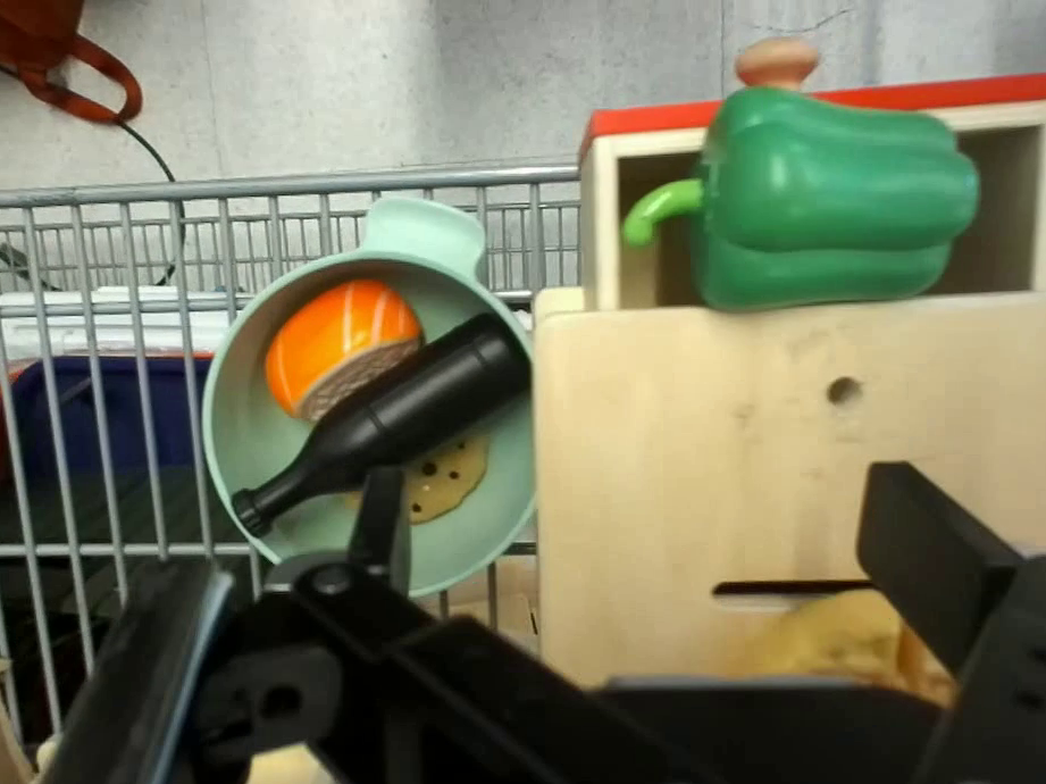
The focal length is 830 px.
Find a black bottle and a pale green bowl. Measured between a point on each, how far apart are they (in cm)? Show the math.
Black bottle: at (468, 370), depth ≈ 27.4 cm
Pale green bowl: at (423, 251), depth ≈ 25.9 cm
Difference in the image plane ≈ 3.9 cm
Depth difference = 27.4 - 25.9 = 1.5 cm
Distance = √(difference in the image plane² + depth difference²) = √(3.9² + 1.5²) = 4.2 cm
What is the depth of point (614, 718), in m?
0.079
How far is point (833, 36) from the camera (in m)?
0.926
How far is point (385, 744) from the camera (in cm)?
9.8
